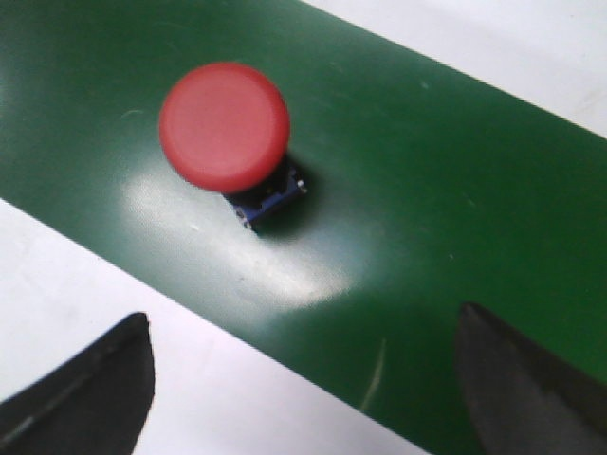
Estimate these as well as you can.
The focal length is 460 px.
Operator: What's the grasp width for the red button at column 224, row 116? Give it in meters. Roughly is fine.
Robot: 0.04 meters
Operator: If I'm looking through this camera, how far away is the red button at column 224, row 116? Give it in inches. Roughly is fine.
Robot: 5 inches
